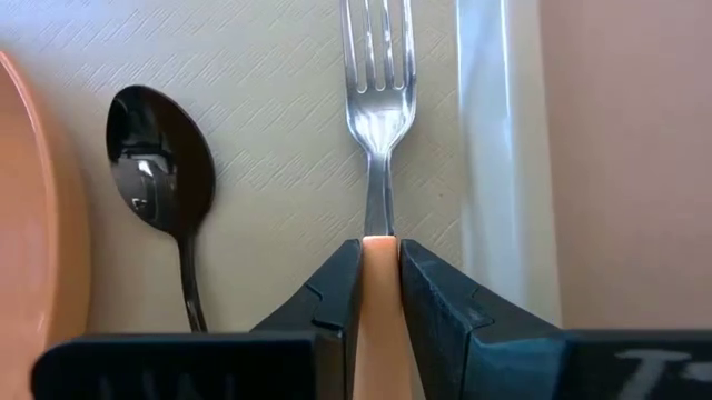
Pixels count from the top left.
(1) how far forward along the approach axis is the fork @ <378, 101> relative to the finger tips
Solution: around 1.2 in
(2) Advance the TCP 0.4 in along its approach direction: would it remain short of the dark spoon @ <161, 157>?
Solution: yes
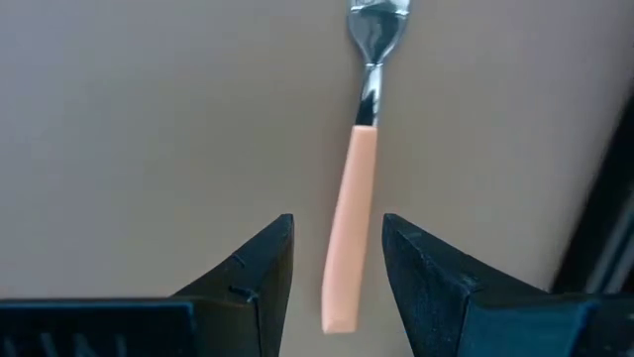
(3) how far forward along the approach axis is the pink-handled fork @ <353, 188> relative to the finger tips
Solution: around 1.1 in
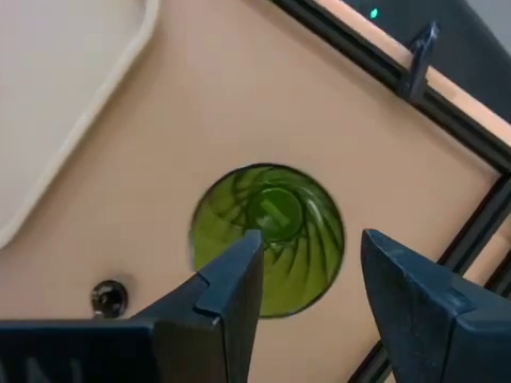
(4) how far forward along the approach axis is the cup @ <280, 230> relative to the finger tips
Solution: around 8.6 in
